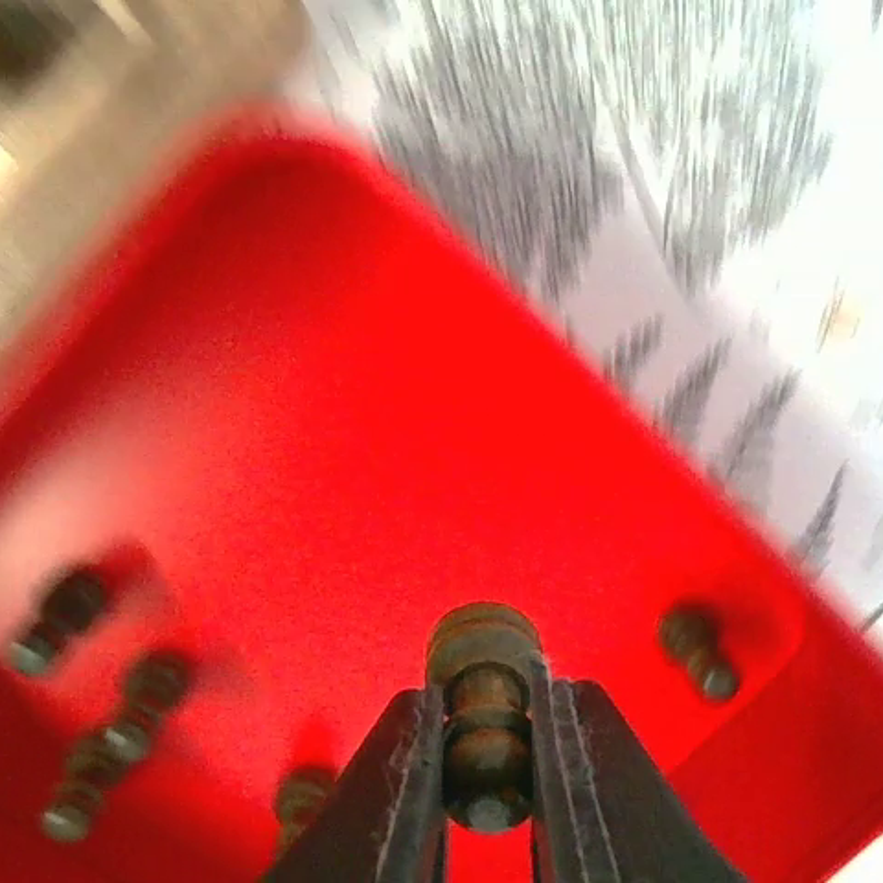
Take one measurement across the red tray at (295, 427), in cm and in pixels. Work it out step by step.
Actual span ≈ 15.4 cm
Edges: (317, 137), (317, 762)
Span in the image = 762 - 137 = 625 px
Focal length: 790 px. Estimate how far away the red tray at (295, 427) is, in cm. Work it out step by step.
Distance = focal length · actual span / span in the image = 790 · 15.4 / 625 = 19.5 cm
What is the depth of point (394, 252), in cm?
17.3
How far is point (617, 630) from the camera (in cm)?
20.6
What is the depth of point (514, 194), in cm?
17.5
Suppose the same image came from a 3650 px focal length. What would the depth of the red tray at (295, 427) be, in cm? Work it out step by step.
Distance = focal length · actual span / span in the image = 3650 · 15.4 / 625 = 89.9 cm
